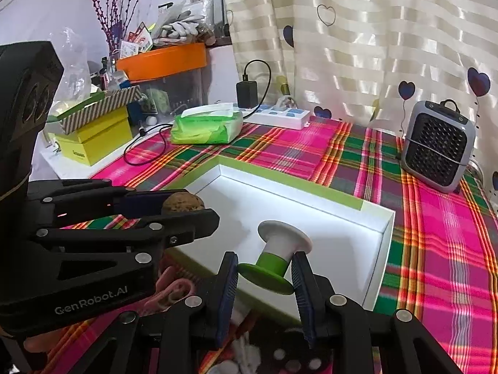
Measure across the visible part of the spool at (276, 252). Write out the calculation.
True size ≈ 3.8 cm
Opposite edges: (262, 287), (288, 224)
Apparent size = sqrt((288 - 262)^2 + (287 - 224)^2) = 68 px
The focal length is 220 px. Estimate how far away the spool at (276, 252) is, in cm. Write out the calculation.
Depth = focal length * true size / apparent size = 220 * 3.8 / 68 = 12.3 cm
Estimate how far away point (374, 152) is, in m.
0.38
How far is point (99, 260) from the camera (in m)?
0.07
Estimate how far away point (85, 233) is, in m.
0.08
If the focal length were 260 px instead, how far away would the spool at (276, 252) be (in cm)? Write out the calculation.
Depth = focal length * true size / apparent size = 260 * 3.8 / 68 = 14.5 cm
